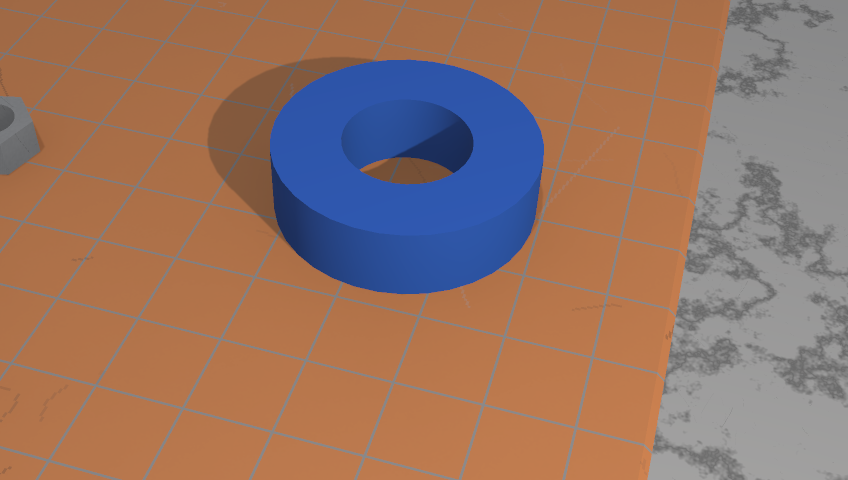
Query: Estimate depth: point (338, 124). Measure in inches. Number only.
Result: 11.1
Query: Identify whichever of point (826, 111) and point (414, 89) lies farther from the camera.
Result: point (826, 111)
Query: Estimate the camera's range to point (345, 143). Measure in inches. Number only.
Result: 11.2
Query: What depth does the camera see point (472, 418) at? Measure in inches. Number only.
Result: 9.6
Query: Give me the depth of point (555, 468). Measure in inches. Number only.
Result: 9.2
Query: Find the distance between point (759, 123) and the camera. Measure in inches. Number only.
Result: 65.3
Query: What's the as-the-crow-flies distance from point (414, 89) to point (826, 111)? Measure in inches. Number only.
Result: 59.8
